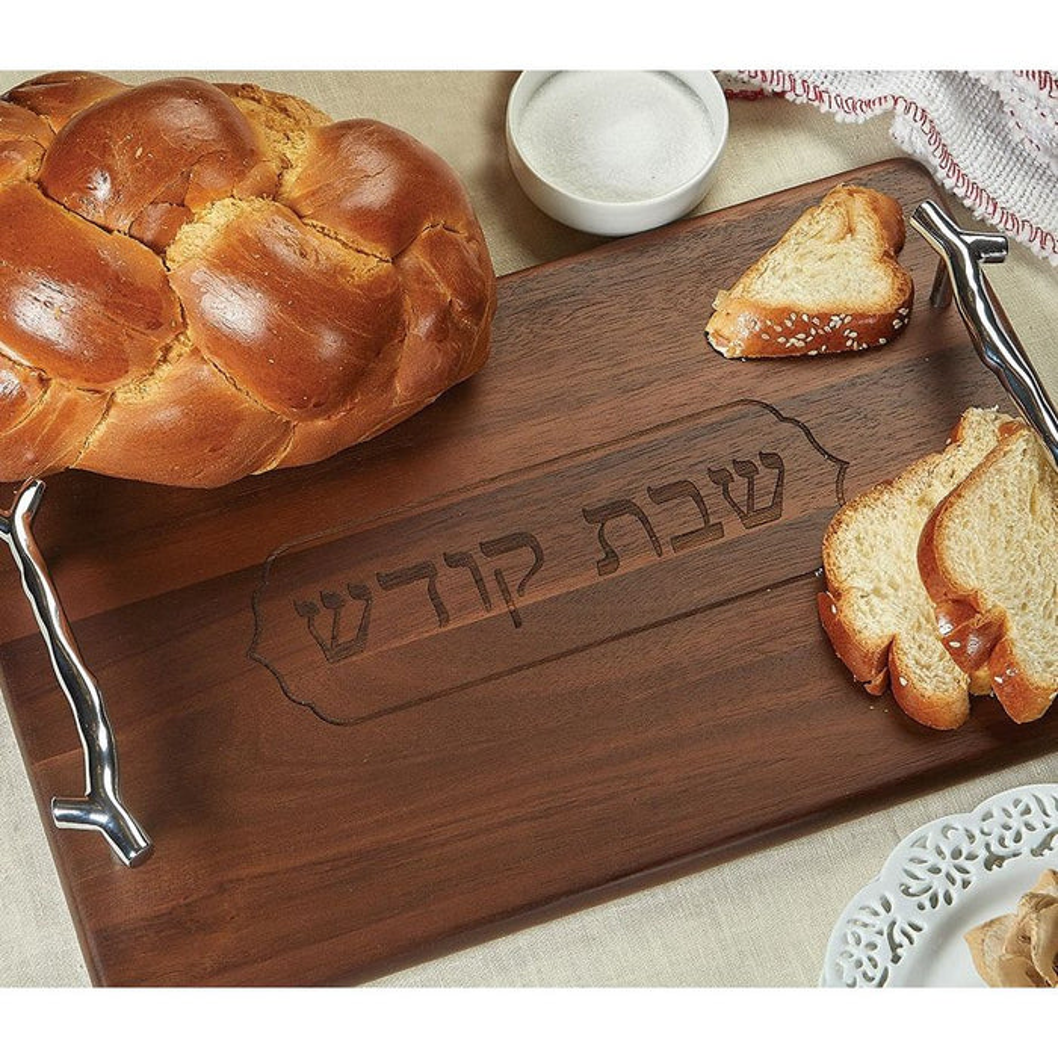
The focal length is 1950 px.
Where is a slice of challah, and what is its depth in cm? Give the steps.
Location: (894, 584)
Opposite edges: (897, 702), (969, 408)
Size in pixels = sqrt((969 - 897)^2 + (702 - 408)^2) = 303 px
Real size ≈ 10.2 cm
Distance = focal length * real size / size in pixels = 1950 * 10.2 / 303 = 65.6 cm
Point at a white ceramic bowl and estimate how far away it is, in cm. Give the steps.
Location: (615, 145)
Opposite edges: (508, 148), (726, 142)
Size in pixels = sqrt((726 - 508)^2 + (148 - 142)^2) = 218 px
Real size ≈ 8.1 cm
Distance = focal length * real size / size in pixels = 1950 * 8.1 / 218 = 72.5 cm
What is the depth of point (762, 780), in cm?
65.4
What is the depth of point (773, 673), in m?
0.66
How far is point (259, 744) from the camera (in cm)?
65.4
